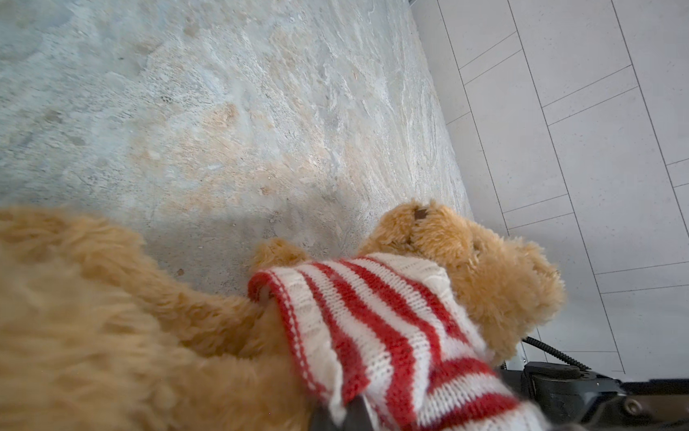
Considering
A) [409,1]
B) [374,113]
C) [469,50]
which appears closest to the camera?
[374,113]

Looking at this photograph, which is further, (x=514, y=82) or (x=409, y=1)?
(x=409, y=1)

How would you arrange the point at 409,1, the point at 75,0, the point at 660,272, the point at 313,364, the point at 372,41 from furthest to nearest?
the point at 409,1, the point at 660,272, the point at 372,41, the point at 75,0, the point at 313,364

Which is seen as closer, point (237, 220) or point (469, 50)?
point (237, 220)

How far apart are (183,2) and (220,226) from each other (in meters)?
0.166

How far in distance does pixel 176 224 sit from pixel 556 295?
22.0cm

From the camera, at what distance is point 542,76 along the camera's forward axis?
0.589 m

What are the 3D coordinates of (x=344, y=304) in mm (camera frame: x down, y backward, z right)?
(34, -109, 0)

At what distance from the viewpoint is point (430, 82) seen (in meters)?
0.641

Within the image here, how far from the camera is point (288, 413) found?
0.086 metres

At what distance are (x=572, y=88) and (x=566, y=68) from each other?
1.53 inches

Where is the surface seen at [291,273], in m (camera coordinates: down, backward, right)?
(0.025, -0.118, -0.024)

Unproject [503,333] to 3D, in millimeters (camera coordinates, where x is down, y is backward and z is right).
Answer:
(58, -138, 82)

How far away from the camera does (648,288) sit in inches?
20.19

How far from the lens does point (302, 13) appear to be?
334mm

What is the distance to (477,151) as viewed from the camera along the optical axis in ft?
2.195

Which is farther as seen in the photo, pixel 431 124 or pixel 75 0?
pixel 431 124

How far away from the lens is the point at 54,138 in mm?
137

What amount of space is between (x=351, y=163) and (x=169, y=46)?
190 millimetres

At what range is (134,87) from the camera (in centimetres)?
17.3

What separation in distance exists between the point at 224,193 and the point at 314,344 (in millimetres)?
141

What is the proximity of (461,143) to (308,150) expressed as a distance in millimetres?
534

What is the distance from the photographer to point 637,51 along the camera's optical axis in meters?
0.510
